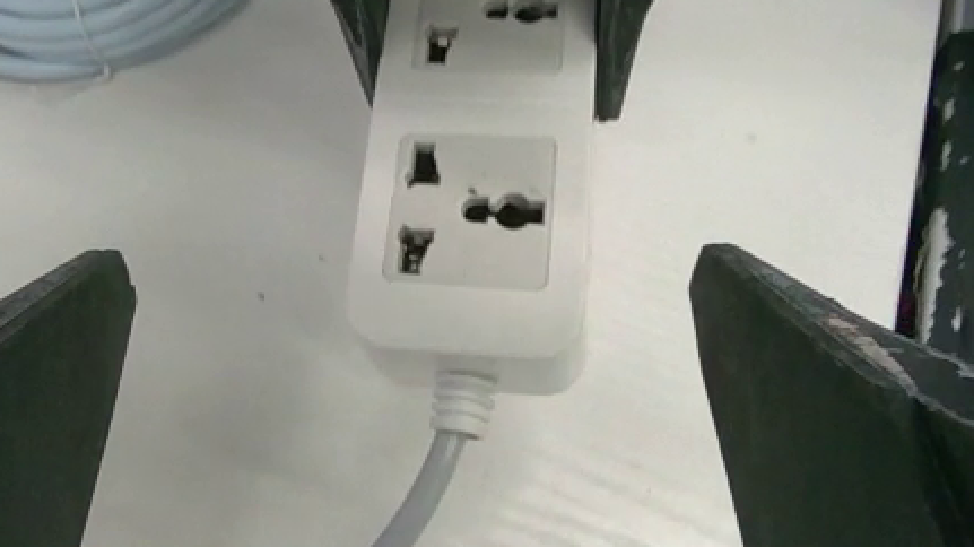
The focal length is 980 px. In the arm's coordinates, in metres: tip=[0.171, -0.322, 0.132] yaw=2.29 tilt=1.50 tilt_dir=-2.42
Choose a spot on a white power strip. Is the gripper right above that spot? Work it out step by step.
White power strip: at (471, 215)
Spot straight below the gripper: (421, 409)
Error right in the image ≈ 0.012 m
Error up in the image ≈ 0.036 m
Image right, in the arm's axes = (cos(yaw), sin(yaw)) = (cos(2.29), sin(2.29)) = (-0.659, 0.752)
Image up, in the arm's axes = (-sin(yaw), cos(yaw)) = (-0.752, -0.659)
Move = error right × image right + error up × image up = 0.012 × (-0.659, 0.752) + 0.036 × (-0.752, -0.659) = (-0.035, -0.015) m
New position = tip + move = (0.171, -0.322) + (-0.035, -0.015) = (0.136, -0.337) m
Length of the move = √((-0.035)² + (-0.015)²) = 0.038 m
Lined up (within 0.02 m)? 0.038 ≥ 0.02, so no
